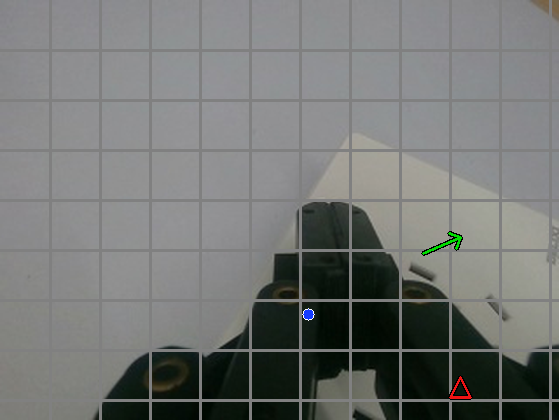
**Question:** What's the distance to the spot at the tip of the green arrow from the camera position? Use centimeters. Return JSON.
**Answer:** {"result_cm": 12.5}

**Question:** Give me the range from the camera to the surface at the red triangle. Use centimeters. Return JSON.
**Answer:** {"result_cm": 4.9}

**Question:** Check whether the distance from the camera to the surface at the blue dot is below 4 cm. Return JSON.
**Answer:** {"result": false}

